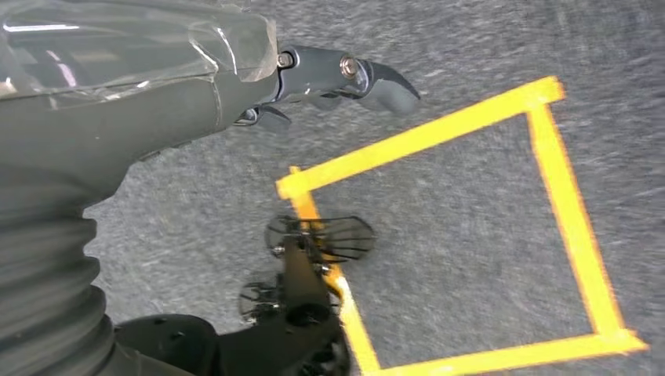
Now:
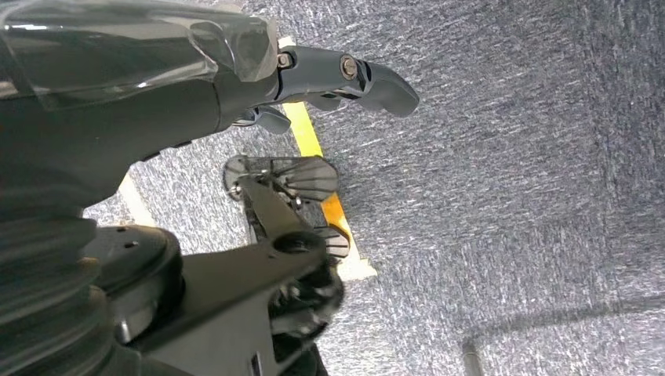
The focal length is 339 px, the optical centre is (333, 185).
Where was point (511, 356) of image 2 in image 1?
out of view
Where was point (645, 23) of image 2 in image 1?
out of view
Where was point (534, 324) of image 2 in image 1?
out of view
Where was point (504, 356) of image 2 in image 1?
out of view
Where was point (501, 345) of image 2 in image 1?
out of view
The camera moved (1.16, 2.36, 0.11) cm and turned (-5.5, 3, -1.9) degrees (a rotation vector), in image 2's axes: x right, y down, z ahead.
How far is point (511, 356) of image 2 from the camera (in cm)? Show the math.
Same point in image 1: out of view, so can't triangulate
Depth by eye ≈ 24.3 cm
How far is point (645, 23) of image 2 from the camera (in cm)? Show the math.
Same point in image 1: out of view, so can't triangulate
Depth by eye ≈ 18.4 cm
